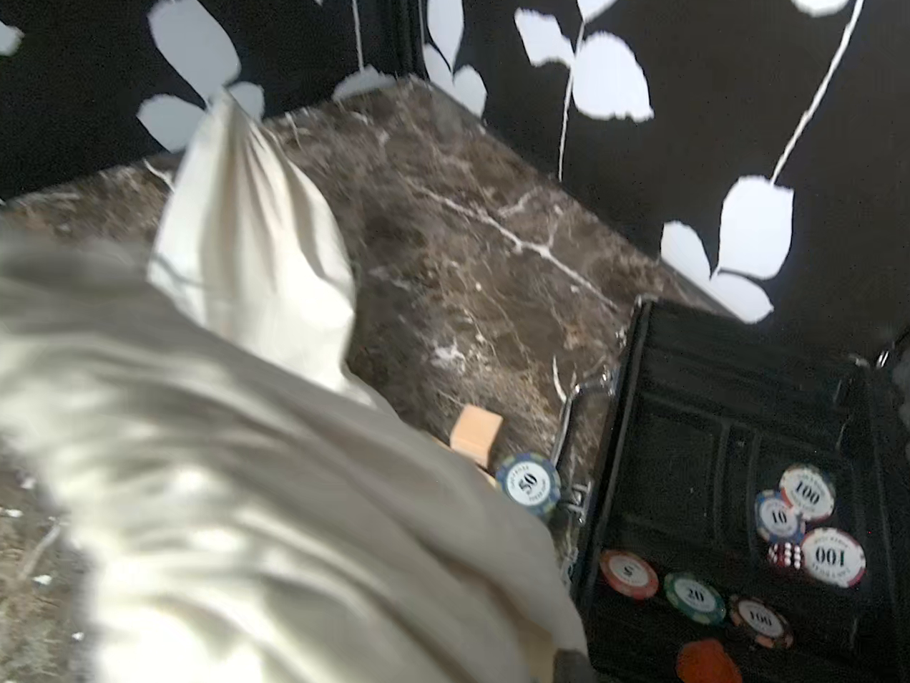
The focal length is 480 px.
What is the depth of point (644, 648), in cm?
30.2
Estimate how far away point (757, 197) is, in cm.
43.8
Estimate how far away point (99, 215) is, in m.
0.466
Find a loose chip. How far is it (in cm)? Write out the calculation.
Position in the image: (529, 480)
Opposite edges: (504, 460), (559, 500)
Apparent span = √((559 − 504)² + (500 − 460)²) = 68 px
Physical span ≈ 4.0 cm
Distance = focal length × physical span ÷ apparent span = 480 × 4.0 ÷ 68 = 28.2 cm
